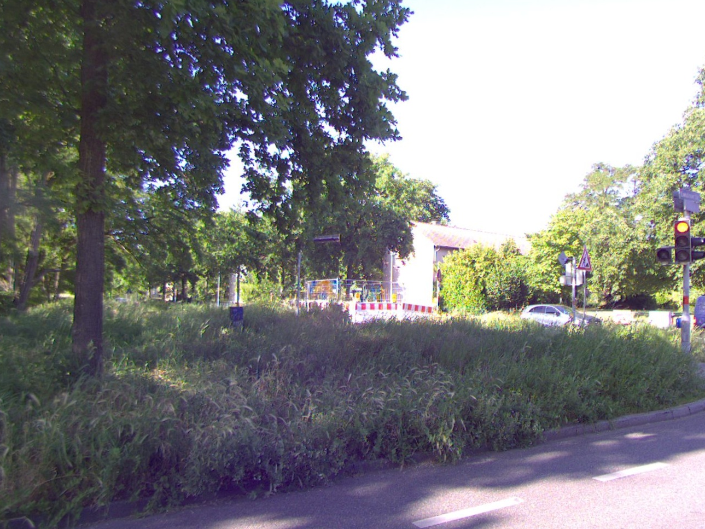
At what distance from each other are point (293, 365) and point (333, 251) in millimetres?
27203

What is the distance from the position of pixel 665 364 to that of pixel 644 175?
32662 millimetres

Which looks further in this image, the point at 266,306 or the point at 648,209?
the point at 648,209

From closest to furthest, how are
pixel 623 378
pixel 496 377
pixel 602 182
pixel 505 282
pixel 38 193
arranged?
pixel 496 377 < pixel 623 378 < pixel 38 193 < pixel 505 282 < pixel 602 182

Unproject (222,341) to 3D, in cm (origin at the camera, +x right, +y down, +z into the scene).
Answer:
(-213, 122, 892)

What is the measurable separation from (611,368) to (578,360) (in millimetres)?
517

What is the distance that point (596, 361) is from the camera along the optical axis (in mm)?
7439

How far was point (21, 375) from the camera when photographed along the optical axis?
5.79 meters

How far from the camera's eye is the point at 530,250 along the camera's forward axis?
41418 mm

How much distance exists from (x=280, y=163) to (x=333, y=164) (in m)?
2.20

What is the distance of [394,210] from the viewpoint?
108 feet

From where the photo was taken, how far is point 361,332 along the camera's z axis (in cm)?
883

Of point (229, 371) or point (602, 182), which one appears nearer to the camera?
point (229, 371)

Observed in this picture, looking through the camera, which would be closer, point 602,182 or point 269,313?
point 269,313

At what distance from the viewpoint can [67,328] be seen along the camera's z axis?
556 cm

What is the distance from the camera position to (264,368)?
616cm

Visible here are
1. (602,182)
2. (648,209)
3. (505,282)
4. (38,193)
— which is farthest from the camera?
(602,182)

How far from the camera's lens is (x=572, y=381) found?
6.84 m

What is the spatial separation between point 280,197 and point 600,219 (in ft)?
97.6

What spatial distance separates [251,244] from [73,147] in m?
34.2

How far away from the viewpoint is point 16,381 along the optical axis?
18.8 feet

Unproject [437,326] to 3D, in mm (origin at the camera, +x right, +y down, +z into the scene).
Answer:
(1592, 1126, 9971)

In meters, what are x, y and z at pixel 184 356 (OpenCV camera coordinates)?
(-2.49, 1.31, 8.04)
